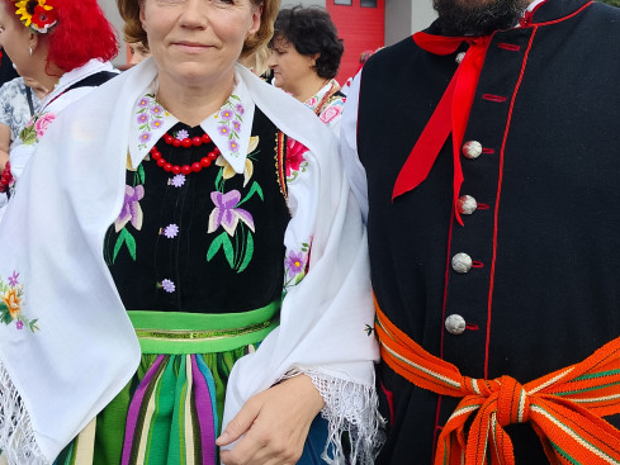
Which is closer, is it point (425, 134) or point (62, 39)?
point (425, 134)

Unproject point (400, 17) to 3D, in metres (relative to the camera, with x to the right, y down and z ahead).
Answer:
(1.68, -4.01, 15.79)

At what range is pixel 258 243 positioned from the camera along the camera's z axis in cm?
185

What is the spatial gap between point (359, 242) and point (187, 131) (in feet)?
1.47

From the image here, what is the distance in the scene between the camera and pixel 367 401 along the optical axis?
71.4 inches

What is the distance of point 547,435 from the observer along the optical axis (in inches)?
60.4

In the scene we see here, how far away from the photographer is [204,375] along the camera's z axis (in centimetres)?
179

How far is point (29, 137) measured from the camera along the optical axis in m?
2.10

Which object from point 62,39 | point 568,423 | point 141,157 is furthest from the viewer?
point 62,39

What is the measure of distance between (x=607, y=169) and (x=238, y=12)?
82cm

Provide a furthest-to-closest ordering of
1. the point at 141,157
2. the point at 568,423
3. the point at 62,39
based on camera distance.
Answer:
1. the point at 62,39
2. the point at 141,157
3. the point at 568,423

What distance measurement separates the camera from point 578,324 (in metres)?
1.56

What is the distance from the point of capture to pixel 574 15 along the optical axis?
1.68 metres

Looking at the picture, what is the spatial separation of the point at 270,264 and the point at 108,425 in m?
0.45

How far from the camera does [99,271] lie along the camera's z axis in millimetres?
1783

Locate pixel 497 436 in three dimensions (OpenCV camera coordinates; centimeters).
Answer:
(33, 36, 157)

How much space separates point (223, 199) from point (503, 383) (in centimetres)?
68

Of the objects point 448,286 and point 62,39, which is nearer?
point 448,286

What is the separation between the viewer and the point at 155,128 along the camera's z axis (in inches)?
73.5

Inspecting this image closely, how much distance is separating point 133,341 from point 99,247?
20 cm

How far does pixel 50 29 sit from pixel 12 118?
1324 millimetres

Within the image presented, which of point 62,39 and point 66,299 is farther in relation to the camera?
point 62,39

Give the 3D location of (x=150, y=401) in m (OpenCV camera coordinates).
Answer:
(-0.32, 0.33, 1.78)
